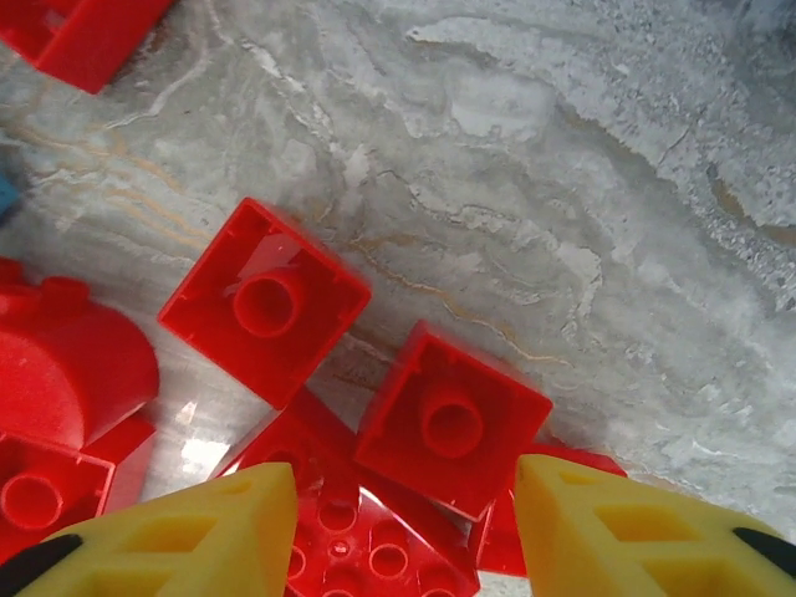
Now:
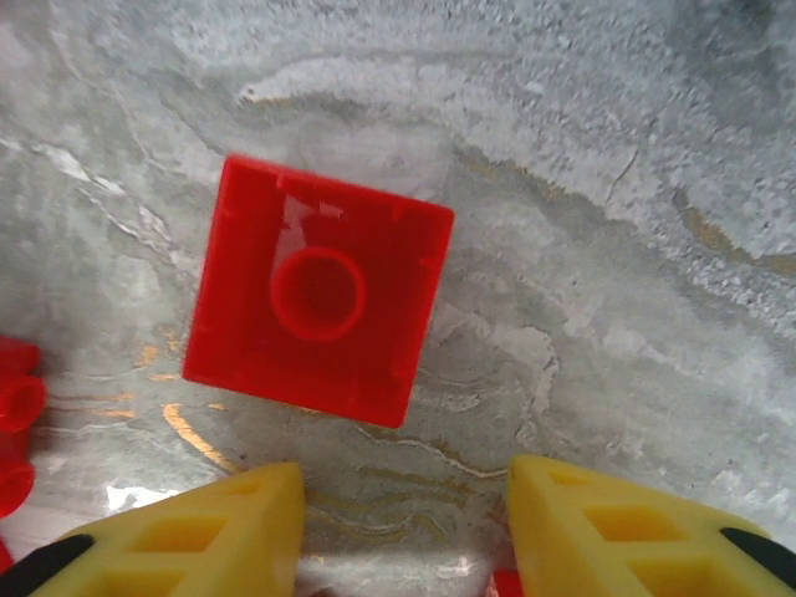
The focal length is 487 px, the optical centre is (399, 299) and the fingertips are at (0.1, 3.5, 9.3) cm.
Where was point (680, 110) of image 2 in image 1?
[724, 105]
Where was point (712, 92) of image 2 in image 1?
[749, 96]
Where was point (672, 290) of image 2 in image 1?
[694, 239]
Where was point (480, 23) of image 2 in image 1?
[593, 13]
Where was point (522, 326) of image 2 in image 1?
[581, 247]
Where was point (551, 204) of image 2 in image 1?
[618, 158]
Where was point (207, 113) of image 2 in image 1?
[379, 42]
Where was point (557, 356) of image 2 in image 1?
[602, 274]
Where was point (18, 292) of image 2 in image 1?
[206, 154]
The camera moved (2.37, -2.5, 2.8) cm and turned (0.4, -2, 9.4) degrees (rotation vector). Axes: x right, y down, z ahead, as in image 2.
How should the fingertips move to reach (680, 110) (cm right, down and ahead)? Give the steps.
Match in image 1: (724, 105)
Lens distortion: small
Corrected for the turn = (724, 105) rotated by (-0.4, 2, -9.4) degrees = (711, 52)
Disparity in y = 52 - 110 = -58 px
Pixels from centre = 52 - 299 = -247 px
Depth = (focal length * move down - pixels from centre * move ahead) / disparity = (487 * (-2.5) - (-247) * 2.8) / (-58) = (-1217.5 - (-691.6)) / (-58) = -525.9 / (-58) = 9.1 cm
Right of the camera = (x - centre x) * depth / focal length = (680 - 399) * 9.1 / 487 = 5.3 cm
Down from the camera = (y - centre y) * depth / focal length = (110 - 299) * 9.1 / 487 = -3.5 cm
From the fingertips = (right, down, depth) - fingertips = (5.3, -3.5, 9.1) - (0.1, 3.5, 9.3) = (5.2, -7.0, -0.2) cm
Would the fingertips close on that exact spot? no
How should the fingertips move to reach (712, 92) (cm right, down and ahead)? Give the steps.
Match in image 1: (749, 96)
Lens distortion: small
Corrected for the turn = (749, 96) rotated by (-0.4, 2, -9.4) degrees = (735, 38)
Disparity in y = 38 - 92 = -54 px
Pixels from centre = 38 - 299 = -261 px
Depth = (focal length * move down - pixels from centre * move ahead) / disparity = (487 * (-2.5) - (-261) * 2.8) / (-54) = (-1217.5 - (-730.8)) / (-54) = -486.7 / (-54) = 9.0 cm
Right of the camera = (x - centre x) * depth / focal length = (712 - 399) * 9.0 / 487 = 5.8 cm
Down from the camera = (y - centre y) * depth / focal length = (92 - 299) * 9.0 / 487 = -3.8 cm
From the fingertips = (right, down, depth) - fingertips = (5.8, -3.8, 9.0) - (0.1, 3.5, 9.3) = (5.7, -7.3, -0.3) cm
Would the fingertips close on that exact spot? no
